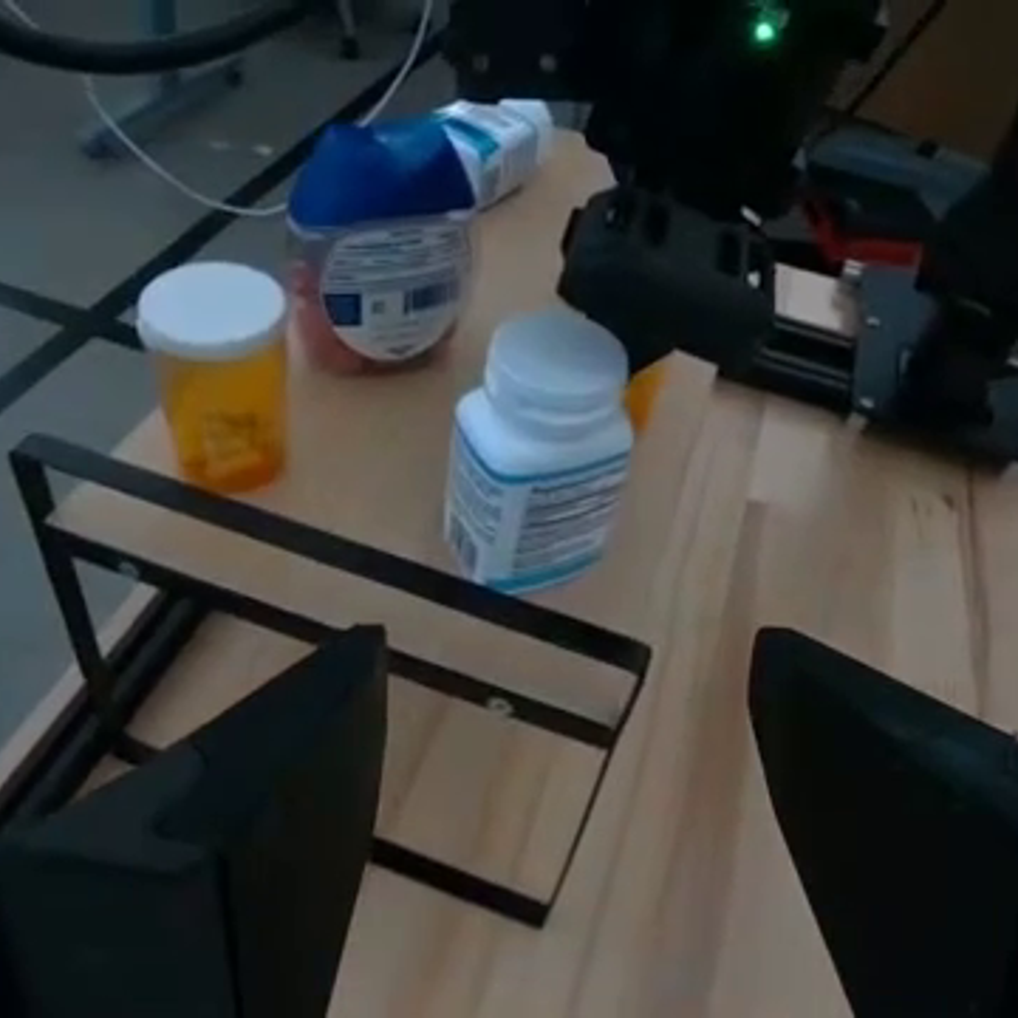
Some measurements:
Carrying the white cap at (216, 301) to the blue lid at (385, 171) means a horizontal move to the right in the frame.
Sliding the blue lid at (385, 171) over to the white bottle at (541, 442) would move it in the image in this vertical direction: down.
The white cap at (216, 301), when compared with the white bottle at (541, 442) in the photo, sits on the left.
